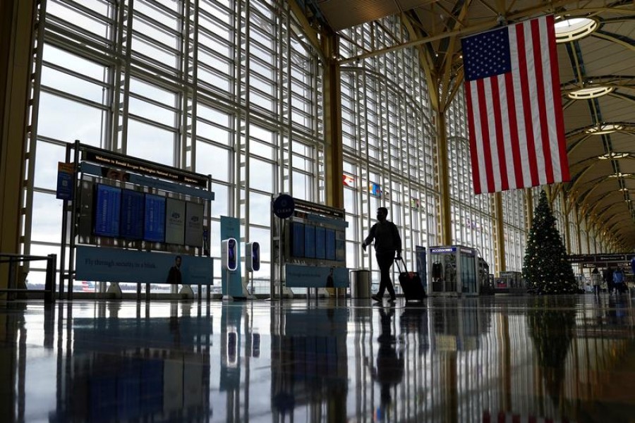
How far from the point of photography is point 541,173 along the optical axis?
507 inches

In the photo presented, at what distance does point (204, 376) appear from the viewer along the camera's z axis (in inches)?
44.8

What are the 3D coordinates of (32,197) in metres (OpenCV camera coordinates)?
(-6.51, -0.31, 12.77)

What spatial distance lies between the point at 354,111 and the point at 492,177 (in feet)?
46.5

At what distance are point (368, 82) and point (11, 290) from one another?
23808 millimetres

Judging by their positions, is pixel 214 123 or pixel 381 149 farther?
pixel 381 149

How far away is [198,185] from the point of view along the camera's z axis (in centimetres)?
1402

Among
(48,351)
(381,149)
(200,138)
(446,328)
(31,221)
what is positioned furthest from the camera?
(381,149)

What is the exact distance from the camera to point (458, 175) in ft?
127

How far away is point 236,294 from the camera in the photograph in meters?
16.1

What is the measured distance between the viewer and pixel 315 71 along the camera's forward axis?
24.7m

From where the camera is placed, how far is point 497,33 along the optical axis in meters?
13.5

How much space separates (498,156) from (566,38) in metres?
19.8

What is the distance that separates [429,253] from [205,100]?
49.1ft

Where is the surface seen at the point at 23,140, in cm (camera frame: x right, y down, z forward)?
(-651, -157, 1238)

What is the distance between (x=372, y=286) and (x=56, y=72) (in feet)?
65.9

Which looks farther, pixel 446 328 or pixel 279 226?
pixel 279 226

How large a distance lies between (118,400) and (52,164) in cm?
1459

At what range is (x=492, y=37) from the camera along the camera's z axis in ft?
44.4

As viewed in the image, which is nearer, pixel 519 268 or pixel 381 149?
pixel 381 149

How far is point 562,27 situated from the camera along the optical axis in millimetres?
29734

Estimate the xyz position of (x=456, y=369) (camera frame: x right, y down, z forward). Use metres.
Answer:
(0.30, 0.34, 1.22)

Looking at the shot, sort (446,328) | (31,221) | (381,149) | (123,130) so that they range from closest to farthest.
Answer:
(446,328), (31,221), (123,130), (381,149)
